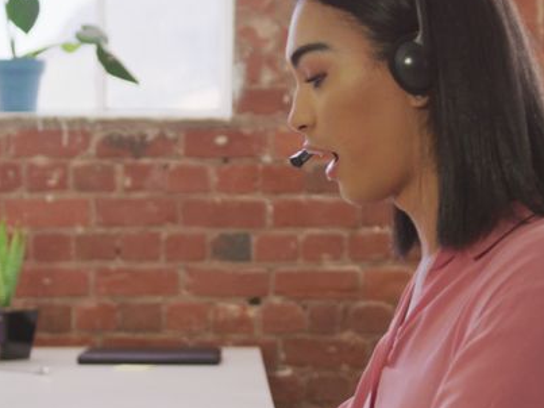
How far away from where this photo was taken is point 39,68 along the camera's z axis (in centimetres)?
329

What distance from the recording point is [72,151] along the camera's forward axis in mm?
3271

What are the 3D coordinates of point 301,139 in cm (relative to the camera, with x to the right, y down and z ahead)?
(8, -17, 324)

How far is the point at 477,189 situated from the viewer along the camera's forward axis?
125 centimetres

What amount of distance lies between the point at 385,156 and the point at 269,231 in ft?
6.36

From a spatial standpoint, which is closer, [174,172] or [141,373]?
[141,373]

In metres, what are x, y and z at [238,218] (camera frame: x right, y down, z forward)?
(-0.09, 0.04, 3.29)

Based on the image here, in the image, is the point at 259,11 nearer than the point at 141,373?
No

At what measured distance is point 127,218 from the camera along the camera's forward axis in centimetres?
328

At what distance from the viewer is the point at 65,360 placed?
2.93 meters

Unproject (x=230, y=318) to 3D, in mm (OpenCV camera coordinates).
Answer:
(-114, 310, 3284)

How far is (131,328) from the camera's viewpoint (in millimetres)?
3273

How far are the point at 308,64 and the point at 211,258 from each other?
6.41 feet

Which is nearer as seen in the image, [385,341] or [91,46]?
[385,341]

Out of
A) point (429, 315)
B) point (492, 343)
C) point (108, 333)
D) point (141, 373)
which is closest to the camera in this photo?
point (492, 343)

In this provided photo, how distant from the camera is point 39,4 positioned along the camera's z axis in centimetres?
322

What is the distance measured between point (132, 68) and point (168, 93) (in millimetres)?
122

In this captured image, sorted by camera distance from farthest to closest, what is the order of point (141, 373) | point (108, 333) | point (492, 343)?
point (108, 333) → point (141, 373) → point (492, 343)

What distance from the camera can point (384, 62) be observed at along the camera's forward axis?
132cm

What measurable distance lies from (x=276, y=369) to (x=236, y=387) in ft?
2.69

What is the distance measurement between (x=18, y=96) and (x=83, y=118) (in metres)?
0.19

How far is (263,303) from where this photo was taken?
3.29m

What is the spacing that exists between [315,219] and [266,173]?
181mm
